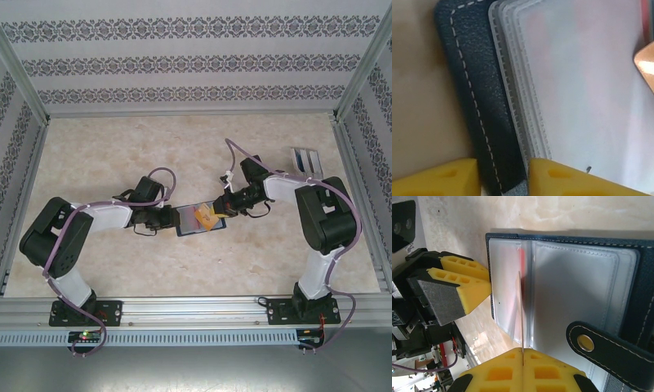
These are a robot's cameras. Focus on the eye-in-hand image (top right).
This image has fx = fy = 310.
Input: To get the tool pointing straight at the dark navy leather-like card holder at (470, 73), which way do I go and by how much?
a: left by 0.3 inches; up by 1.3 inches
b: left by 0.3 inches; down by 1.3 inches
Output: a
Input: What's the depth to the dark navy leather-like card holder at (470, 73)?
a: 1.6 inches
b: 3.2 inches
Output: b
